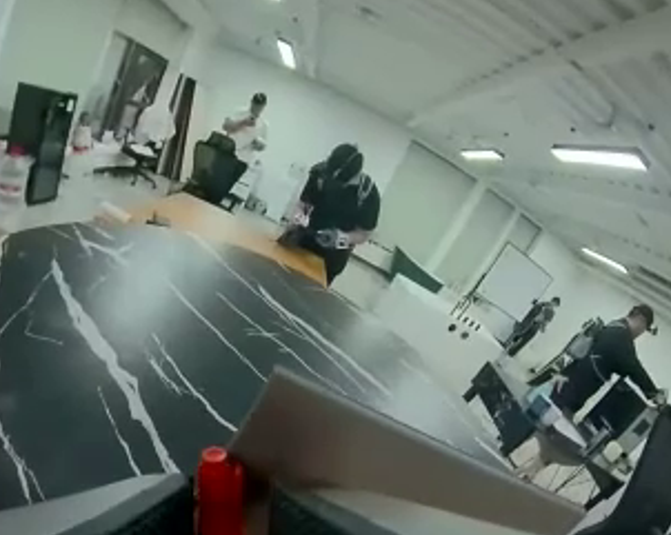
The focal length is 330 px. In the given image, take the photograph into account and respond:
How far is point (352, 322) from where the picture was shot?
64.9cm

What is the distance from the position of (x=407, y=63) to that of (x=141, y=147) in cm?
382.7

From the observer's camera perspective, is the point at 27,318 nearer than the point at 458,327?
Yes

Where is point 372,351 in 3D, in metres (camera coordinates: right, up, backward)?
(0.066, -0.143, -0.584)

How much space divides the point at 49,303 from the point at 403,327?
407.9 centimetres

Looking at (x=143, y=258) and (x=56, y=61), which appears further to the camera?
(x=56, y=61)

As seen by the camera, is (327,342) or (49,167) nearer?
(327,342)

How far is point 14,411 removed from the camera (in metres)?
0.15

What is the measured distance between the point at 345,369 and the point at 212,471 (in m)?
0.41

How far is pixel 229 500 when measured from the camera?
0.09 m

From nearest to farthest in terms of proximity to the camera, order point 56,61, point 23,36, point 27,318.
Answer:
1. point 27,318
2. point 23,36
3. point 56,61

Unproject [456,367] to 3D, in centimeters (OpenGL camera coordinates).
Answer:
(155.9, -120.7, -424.1)

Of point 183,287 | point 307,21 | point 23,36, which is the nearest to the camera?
point 183,287

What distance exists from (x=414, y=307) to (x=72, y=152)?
419.3cm

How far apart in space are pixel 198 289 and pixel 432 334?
4005 millimetres

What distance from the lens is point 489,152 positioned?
491.4 centimetres

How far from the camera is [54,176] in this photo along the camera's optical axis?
2374 mm

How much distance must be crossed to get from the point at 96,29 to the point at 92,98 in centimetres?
88.1

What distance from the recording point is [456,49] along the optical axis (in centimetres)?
315.1

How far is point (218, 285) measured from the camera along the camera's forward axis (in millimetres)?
500

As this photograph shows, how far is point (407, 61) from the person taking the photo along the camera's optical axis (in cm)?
391.3

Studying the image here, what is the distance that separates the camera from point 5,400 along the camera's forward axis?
15.4 cm

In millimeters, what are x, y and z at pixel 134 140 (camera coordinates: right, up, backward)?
(-2922, 2055, -4396)
